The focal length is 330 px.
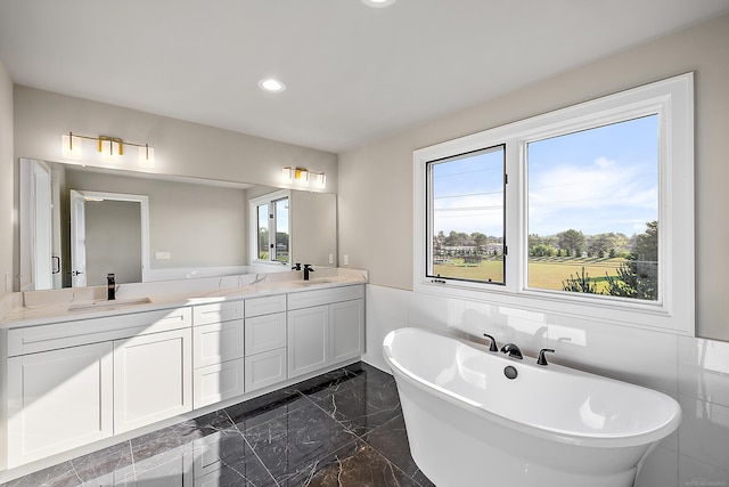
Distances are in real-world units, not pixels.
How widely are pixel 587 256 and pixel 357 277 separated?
228cm

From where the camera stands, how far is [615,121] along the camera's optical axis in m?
2.05

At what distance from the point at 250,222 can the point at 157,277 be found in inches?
38.4

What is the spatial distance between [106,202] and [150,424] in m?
1.75

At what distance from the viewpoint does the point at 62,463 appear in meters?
2.09

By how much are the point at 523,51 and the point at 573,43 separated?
26 centimetres

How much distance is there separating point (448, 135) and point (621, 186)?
4.49 feet

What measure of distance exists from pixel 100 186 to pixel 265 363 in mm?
1986

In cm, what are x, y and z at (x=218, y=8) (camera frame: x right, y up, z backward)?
(-70, 112, -158)

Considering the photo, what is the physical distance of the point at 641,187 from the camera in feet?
6.46

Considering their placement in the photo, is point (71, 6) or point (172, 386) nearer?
point (71, 6)

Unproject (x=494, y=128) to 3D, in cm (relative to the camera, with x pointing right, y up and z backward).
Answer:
(102, 90, -256)

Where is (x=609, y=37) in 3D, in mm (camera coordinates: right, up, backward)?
(1353, 1136, -1812)

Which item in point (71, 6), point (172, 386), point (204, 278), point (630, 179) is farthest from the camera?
point (204, 278)

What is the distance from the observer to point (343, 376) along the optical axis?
3.34 m

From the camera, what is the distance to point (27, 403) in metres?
1.96

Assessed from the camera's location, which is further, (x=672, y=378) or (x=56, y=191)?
(x=56, y=191)

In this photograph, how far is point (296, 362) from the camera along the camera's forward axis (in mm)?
3152

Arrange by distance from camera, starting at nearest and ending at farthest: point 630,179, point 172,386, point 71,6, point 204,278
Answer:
point 71,6 → point 630,179 → point 172,386 → point 204,278

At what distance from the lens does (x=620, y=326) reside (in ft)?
6.42

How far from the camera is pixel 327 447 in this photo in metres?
2.21

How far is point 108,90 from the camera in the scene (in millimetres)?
2385

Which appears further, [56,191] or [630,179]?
[56,191]
